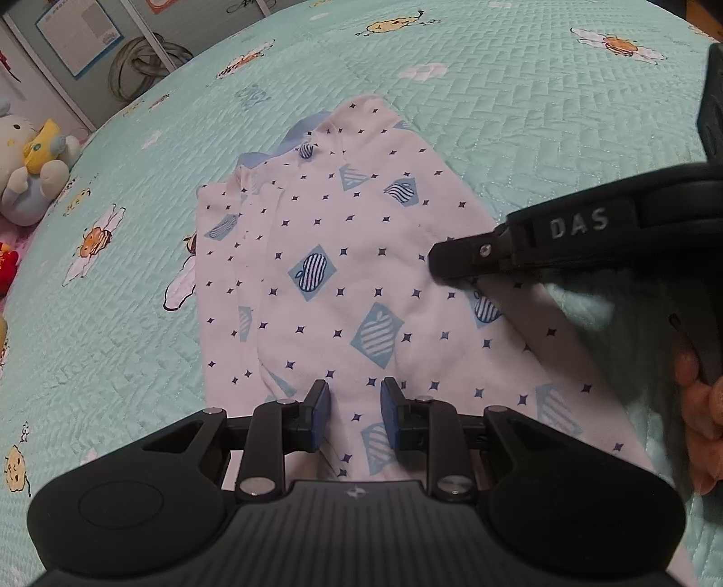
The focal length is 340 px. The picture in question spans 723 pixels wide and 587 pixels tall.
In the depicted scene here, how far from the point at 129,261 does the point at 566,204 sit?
1.233 ft

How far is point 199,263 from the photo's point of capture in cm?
23.8

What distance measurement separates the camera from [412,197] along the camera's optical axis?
0.627 ft

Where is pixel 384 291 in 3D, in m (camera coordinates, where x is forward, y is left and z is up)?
(0.168, -0.015, 0.008)

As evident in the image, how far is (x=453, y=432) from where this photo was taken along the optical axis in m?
0.086

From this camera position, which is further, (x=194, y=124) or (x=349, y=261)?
(x=194, y=124)

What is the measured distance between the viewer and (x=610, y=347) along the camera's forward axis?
125 millimetres

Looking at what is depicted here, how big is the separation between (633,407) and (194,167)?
1.469 feet

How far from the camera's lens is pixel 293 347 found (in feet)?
0.570

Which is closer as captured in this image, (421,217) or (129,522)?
(129,522)

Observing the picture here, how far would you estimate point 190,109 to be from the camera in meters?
0.488

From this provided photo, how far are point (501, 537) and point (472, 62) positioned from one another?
39.4 cm

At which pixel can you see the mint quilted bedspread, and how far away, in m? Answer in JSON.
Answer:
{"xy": [520, 113], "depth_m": 0.216}

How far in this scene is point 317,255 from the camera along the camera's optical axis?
0.191 meters

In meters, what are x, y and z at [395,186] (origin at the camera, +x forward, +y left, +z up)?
(0.200, -0.025, 0.075)

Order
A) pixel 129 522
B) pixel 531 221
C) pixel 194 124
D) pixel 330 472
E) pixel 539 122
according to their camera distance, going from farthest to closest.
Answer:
1. pixel 194 124
2. pixel 539 122
3. pixel 330 472
4. pixel 531 221
5. pixel 129 522

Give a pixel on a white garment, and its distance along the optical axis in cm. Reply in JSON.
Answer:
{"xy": [357, 280], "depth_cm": 17.6}

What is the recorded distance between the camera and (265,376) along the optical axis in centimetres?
17.3

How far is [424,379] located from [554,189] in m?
0.144
